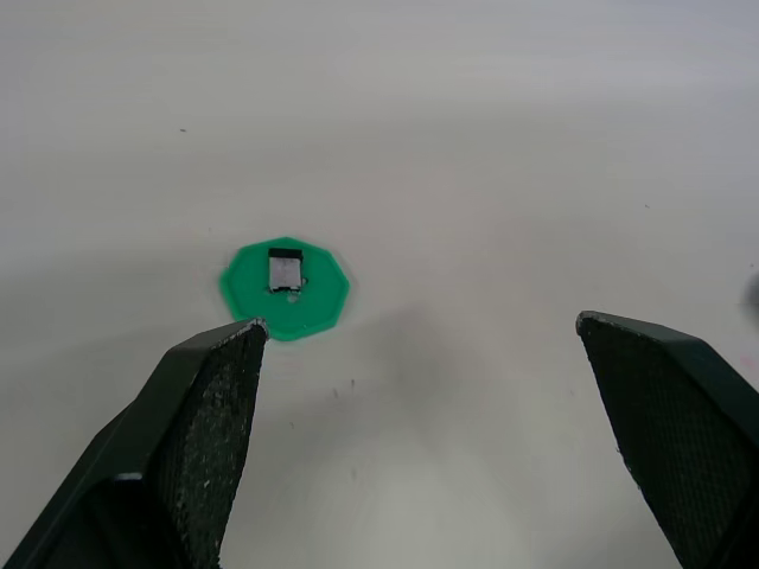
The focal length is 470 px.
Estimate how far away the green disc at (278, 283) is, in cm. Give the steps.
Actual size ≈ 4.7 cm
Opposite edges: (233, 261), (340, 314)
Apparent size = √((340 - 233)² + (314 - 261)²) = 119 px
Distance = focal length · actual size / apparent size = 470 · 4.7 / 119 = 18.6 cm
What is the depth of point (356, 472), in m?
0.14
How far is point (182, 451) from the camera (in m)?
0.06
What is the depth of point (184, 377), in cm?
6.7
